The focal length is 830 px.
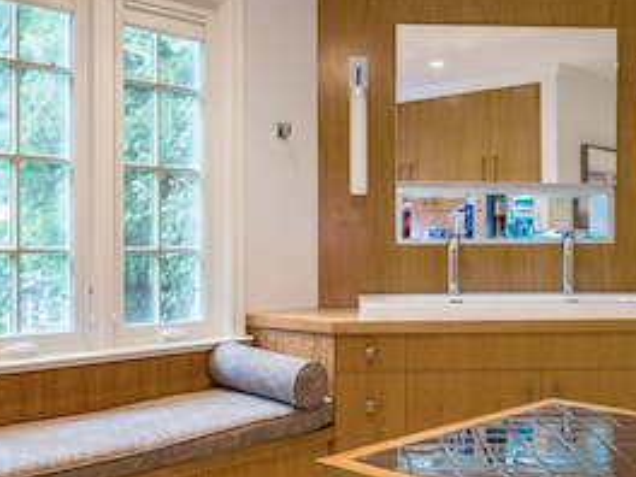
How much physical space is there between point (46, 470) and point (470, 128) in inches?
88.6

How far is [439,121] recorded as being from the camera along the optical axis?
3663mm

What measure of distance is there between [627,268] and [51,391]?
98.0 inches

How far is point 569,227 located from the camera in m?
3.67

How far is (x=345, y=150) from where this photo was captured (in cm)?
374

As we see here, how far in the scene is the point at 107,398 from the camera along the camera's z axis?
2.97 meters

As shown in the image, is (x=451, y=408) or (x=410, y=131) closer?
(x=451, y=408)

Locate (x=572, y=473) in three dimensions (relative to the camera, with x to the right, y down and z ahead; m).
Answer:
(0.43, 0.40, 1.35)

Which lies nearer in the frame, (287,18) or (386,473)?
(386,473)

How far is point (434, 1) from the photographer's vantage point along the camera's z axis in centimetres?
372

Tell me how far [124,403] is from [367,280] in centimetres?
124

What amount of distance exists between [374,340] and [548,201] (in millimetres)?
1166

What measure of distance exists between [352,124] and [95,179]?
1.17 metres

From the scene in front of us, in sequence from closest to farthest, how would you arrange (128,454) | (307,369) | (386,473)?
(386,473)
(128,454)
(307,369)

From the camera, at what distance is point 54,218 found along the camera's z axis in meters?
2.99

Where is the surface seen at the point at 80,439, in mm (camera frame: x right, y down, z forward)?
(-689, 592, 2477)

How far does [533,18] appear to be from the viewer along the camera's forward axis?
12.2ft

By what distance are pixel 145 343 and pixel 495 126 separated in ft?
5.71

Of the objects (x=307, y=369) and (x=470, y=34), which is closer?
(x=307, y=369)

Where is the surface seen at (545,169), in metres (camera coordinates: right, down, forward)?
(1.02, -0.30, 3.62)

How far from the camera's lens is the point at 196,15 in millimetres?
3395

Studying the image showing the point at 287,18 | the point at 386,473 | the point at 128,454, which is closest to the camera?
the point at 386,473

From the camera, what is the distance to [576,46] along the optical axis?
3.70 metres
